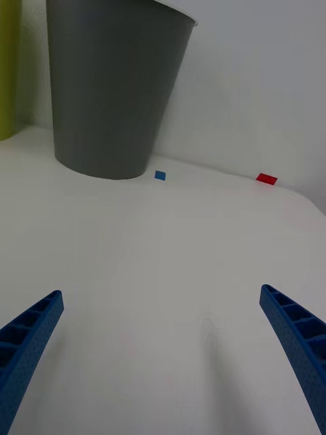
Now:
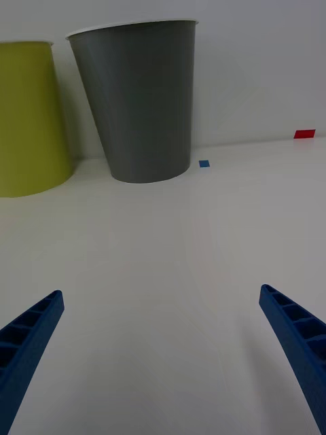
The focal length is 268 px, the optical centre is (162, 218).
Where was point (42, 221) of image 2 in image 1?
out of view
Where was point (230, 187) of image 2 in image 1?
[177, 211]
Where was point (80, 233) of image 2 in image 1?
out of view
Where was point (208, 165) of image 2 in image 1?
[163, 178]
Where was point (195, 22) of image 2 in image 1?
[195, 23]
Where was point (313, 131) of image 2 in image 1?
[275, 179]
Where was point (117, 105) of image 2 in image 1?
[80, 76]
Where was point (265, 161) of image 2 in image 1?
[221, 193]
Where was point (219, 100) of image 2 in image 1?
[196, 116]
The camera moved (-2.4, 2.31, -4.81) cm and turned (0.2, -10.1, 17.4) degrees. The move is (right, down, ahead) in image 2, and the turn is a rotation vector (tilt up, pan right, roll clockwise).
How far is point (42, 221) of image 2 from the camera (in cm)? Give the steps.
In image 1: out of view, so can't triangulate
Depth by eye ≈ 38.6 cm
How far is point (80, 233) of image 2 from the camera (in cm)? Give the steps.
In image 1: out of view, so can't triangulate
Depth by eye ≈ 34.8 cm
